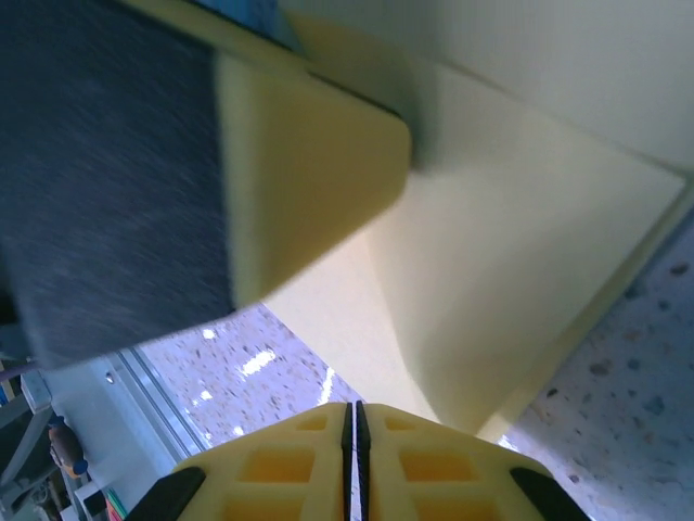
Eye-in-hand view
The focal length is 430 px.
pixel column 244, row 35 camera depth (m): 0.077
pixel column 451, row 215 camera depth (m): 0.088
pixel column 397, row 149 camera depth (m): 0.076
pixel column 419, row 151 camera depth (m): 0.088
